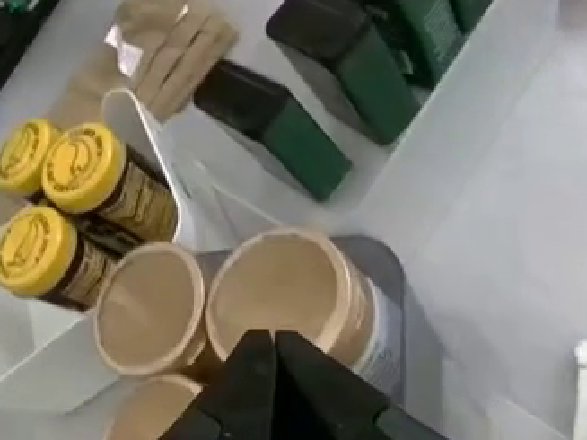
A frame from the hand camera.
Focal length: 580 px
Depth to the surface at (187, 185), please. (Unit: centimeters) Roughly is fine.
33cm from the camera.

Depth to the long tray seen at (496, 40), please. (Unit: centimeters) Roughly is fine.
28cm from the camera.

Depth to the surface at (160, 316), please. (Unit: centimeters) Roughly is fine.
23cm from the camera.

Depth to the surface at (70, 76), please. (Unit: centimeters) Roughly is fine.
55cm from the camera.

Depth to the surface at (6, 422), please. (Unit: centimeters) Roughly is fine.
41cm from the camera.

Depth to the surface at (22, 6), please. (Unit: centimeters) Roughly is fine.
60cm from the camera.

